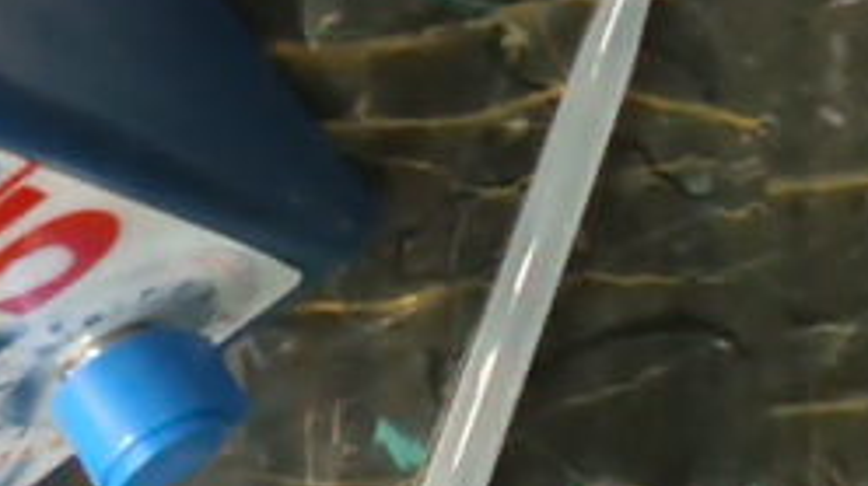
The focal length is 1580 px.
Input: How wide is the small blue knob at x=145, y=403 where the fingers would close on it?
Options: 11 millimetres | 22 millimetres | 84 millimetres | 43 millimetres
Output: 22 millimetres
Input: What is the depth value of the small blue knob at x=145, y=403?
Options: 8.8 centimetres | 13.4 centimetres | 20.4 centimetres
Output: 20.4 centimetres
